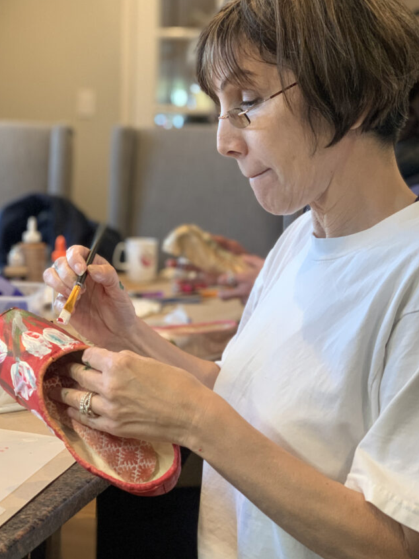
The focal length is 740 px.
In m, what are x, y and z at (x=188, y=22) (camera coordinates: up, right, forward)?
(1.47, -0.12, 4.20)

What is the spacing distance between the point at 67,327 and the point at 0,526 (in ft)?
1.12

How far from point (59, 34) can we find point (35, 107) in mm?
444

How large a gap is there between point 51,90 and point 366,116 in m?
3.77

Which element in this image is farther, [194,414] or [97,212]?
[97,212]

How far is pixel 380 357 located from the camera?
0.74 m

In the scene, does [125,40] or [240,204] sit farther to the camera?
[125,40]

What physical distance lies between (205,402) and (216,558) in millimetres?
296

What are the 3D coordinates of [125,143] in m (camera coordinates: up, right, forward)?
(0.50, -0.31, 2.69)

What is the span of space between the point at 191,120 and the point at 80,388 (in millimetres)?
3623

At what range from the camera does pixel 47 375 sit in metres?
0.83

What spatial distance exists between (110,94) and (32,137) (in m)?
1.57

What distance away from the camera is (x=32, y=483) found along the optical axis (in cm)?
80

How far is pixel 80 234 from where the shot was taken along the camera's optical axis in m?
2.13

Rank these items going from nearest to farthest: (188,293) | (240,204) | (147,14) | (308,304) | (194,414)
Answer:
(194,414)
(308,304)
(188,293)
(240,204)
(147,14)

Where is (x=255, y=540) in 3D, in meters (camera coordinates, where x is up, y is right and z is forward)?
(-0.29, 0.05, 0.83)

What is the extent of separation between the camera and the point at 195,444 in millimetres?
711

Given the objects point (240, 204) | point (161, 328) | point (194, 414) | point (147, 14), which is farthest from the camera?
point (147, 14)

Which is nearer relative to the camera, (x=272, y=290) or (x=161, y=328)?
(x=272, y=290)

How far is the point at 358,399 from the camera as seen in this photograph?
77cm

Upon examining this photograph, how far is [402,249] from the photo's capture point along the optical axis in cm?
77

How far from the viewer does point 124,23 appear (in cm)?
416

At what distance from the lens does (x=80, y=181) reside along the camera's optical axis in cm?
429
